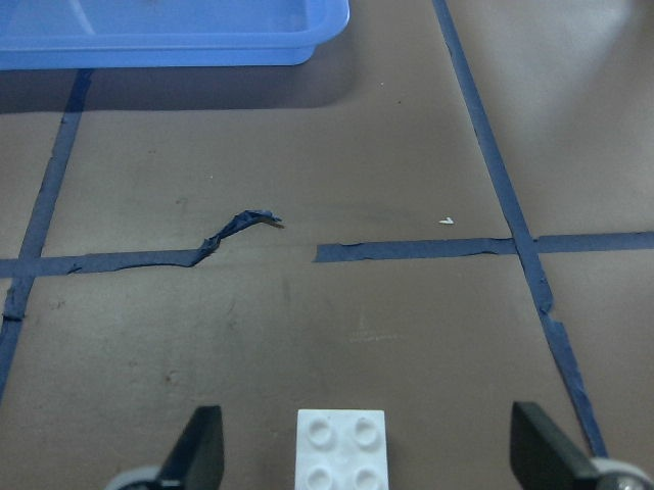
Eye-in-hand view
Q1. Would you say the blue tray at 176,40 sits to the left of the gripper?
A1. Yes.

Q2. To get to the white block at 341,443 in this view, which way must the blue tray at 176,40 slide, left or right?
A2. right

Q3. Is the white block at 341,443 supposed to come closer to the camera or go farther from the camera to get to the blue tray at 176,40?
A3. farther

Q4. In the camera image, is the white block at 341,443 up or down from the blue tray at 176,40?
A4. down

